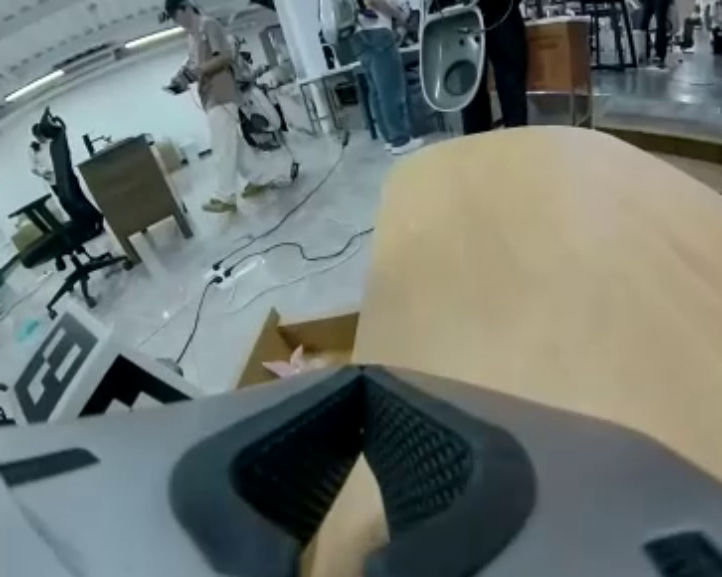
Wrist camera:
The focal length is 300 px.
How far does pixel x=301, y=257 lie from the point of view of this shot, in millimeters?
Roughly 1331 millimeters from the viewpoint.
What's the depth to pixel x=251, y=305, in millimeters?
The depth is 1149 millimeters.
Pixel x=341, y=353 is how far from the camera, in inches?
I'd estimate 16.5 inches.
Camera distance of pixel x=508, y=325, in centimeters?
About 24.9 centimeters.
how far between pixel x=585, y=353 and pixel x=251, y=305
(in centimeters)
Best guess: 111.5 centimeters.
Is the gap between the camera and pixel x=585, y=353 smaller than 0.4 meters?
yes
